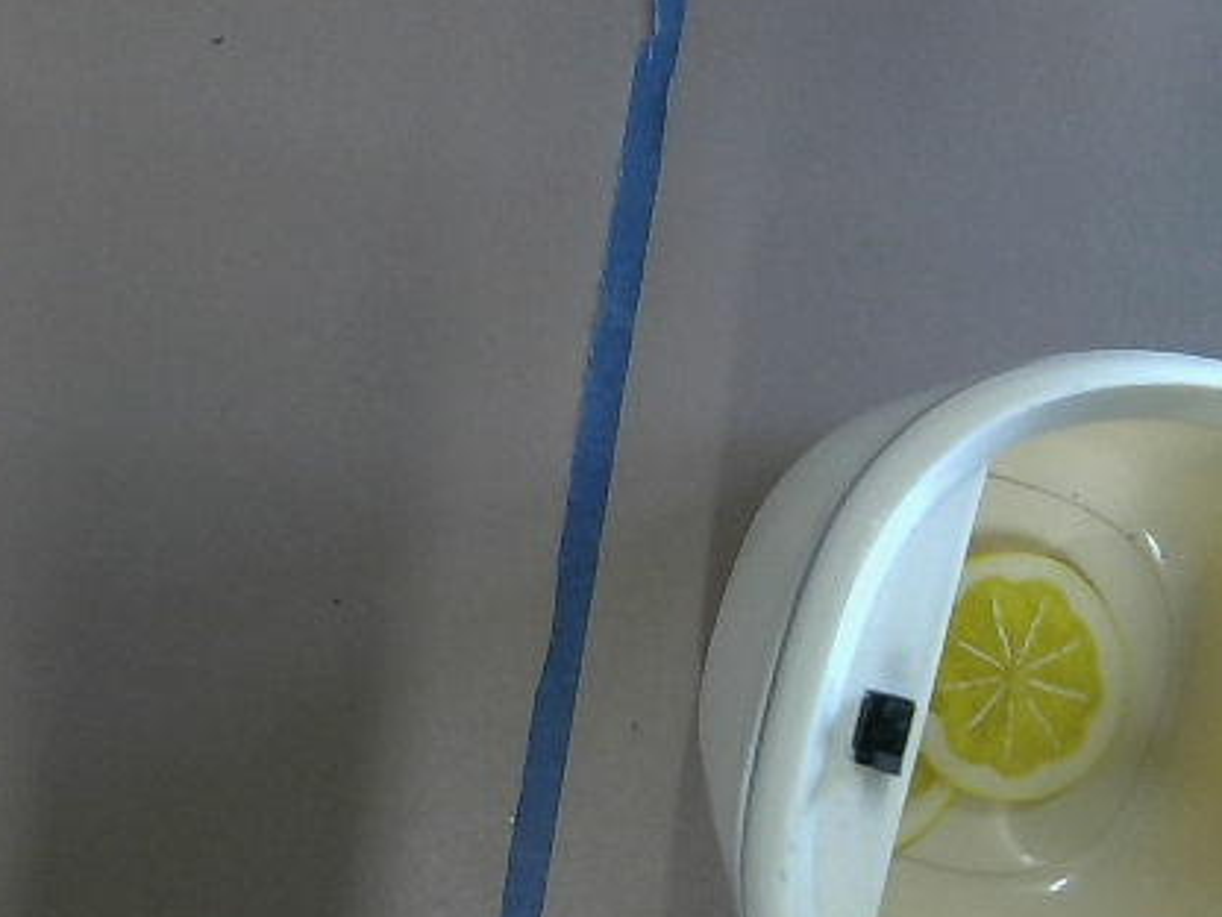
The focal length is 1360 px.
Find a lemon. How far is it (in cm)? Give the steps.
Position in the image: (1026, 700)
Edge pixels: (1002, 802), (1062, 562)
Apparent span = √((1062 - 1002)² + (802 - 562)²) = 247 px
Actual span ≈ 6.1 cm
Depth = focal length × actual span / apparent span = 1360 × 6.1 / 247 = 33.6 cm
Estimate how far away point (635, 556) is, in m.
0.343
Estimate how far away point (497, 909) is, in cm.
34.4
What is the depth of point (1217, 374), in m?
0.206
